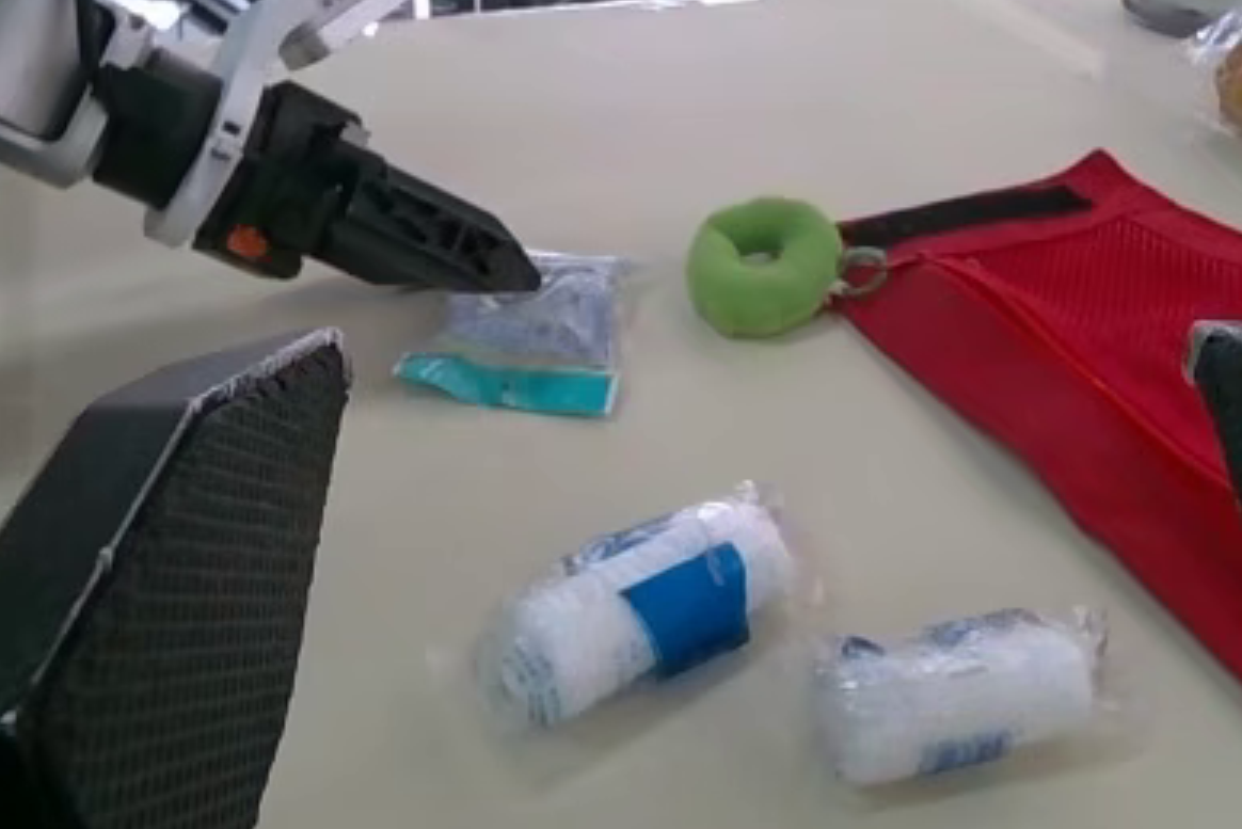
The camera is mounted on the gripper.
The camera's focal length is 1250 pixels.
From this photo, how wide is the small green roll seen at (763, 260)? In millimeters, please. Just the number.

57

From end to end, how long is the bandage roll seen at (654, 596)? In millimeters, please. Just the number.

89

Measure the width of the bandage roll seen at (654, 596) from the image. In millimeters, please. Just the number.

38

